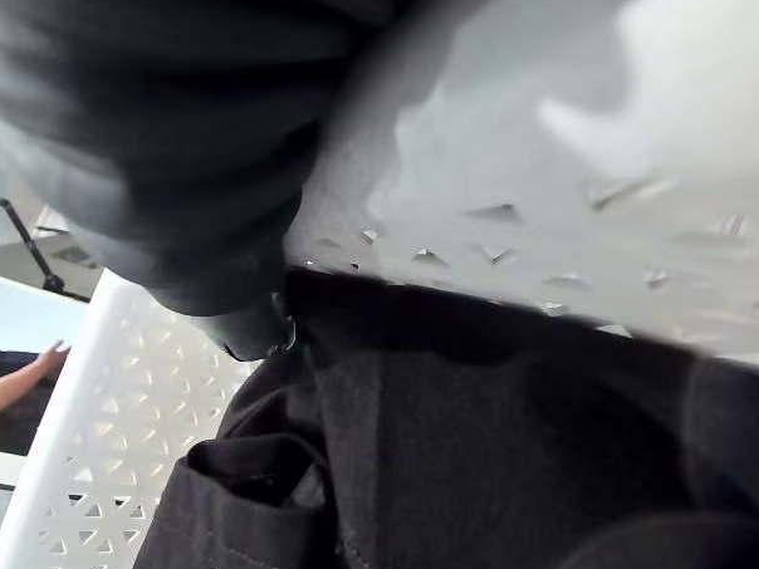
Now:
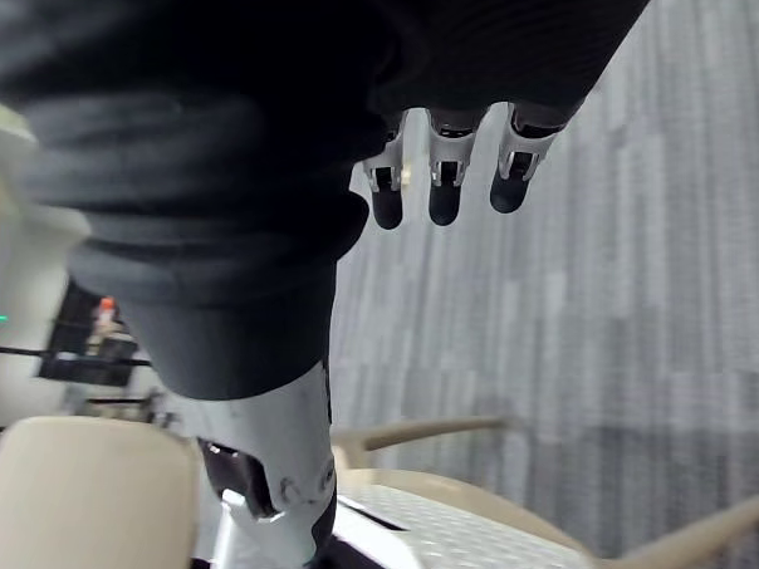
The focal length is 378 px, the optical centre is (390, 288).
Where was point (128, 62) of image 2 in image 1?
on the gripper
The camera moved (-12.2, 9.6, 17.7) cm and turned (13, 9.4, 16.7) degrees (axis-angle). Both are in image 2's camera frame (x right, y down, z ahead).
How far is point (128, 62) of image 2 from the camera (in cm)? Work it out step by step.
Match in image 1: it moves with the camera, so can't triangulate
Depth by eye ~ 3.7 cm
